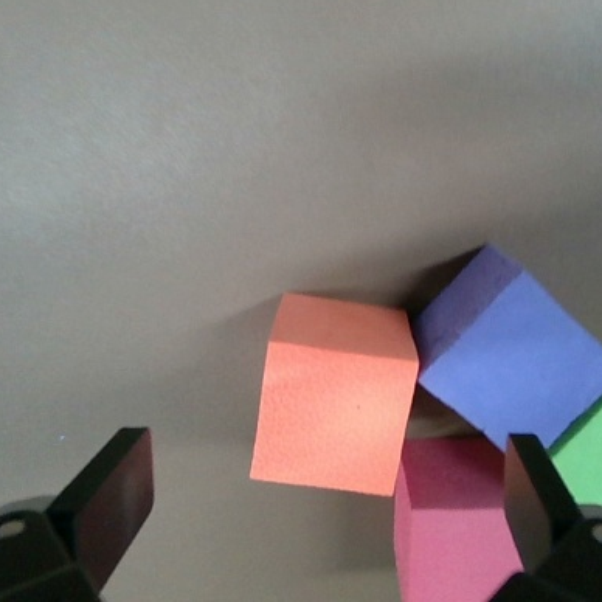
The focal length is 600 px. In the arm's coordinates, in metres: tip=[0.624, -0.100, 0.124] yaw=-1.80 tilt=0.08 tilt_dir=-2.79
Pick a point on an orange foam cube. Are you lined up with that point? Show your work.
Orange foam cube: pixel (334, 393)
Where the gripper would land: (332, 369)
Error right in the picture ≈ 0.000 m
Error up in the picture ≈ -0.010 m
Picture right, in the arm's axes = (cos(yaw), sin(yaw)) = (cos(-1.80), sin(-1.80)) = (-0.227, -0.974)
Picture up, in the arm's axes = (-sin(yaw), cos(yaw)) = (0.974, -0.227)
Move = error right × picture right + error up × picture up = 0.000 × (-0.227, -0.974) + (-0.010) × (0.974, -0.227) = (-0.010, 0.002) m
Goal = tip + move = (0.624, -0.100) + (-0.010, 0.002) = (0.614, -0.098) m
Distance to move = √((-0.010)² + 0.002²) = 0.010 m
Lined up (within 0.02 m)? 0.010 < 0.02, so yes
